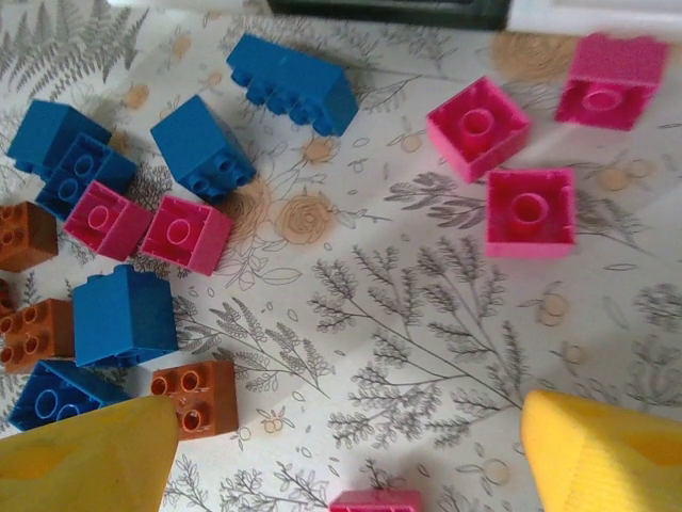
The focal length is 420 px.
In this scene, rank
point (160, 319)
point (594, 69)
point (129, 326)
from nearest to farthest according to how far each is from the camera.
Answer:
1. point (594, 69)
2. point (129, 326)
3. point (160, 319)

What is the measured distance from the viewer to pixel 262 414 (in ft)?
0.62

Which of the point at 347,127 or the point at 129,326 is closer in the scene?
the point at 129,326

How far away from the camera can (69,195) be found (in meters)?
0.24

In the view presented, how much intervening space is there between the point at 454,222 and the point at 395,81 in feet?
0.28

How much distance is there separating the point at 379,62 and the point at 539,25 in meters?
0.08

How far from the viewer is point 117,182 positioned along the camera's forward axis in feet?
0.79

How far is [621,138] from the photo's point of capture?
0.588 feet

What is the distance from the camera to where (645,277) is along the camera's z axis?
163 mm

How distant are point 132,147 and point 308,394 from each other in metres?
0.19

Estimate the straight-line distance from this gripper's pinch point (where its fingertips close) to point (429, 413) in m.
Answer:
0.09

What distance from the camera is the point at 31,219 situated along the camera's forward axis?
0.24m

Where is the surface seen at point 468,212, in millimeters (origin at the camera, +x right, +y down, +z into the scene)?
(56, -19, 189)

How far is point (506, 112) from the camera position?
0.577 feet

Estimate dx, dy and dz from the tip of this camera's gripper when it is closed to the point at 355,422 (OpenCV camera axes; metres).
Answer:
(0.004, 0.036, 0.085)

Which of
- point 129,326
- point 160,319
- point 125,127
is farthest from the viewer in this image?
point 125,127

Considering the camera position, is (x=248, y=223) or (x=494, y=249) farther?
(x=248, y=223)

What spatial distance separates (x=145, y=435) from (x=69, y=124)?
0.23m

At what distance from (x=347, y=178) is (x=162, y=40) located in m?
0.17

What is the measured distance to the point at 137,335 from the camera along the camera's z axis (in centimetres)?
18.7

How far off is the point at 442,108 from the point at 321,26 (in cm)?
10.8

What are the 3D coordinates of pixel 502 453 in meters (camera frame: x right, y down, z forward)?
(0.062, 0.077, 0.160)

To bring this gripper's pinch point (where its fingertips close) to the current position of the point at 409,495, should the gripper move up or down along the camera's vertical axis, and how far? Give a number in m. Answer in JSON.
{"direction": "down", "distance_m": 0.056}

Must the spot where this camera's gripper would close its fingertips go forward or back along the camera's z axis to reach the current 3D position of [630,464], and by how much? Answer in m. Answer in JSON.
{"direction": "back", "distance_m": 0.033}

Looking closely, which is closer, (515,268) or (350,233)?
(515,268)

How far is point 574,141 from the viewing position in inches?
7.26

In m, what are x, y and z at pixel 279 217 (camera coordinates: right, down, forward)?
(-0.033, -0.020, 0.215)
